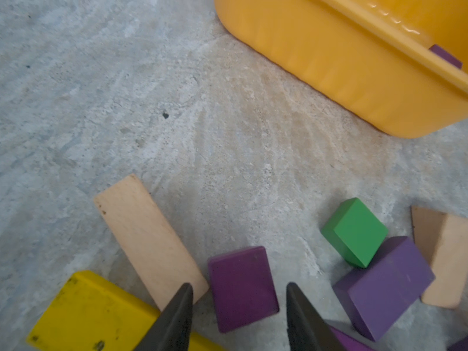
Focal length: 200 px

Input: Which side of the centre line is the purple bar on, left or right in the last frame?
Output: Right
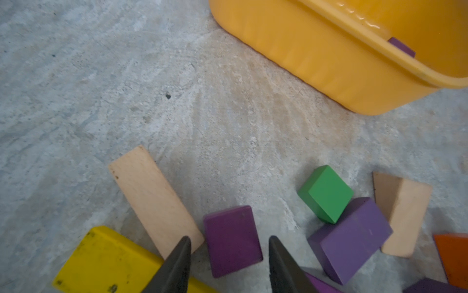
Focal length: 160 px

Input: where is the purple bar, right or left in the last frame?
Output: Right
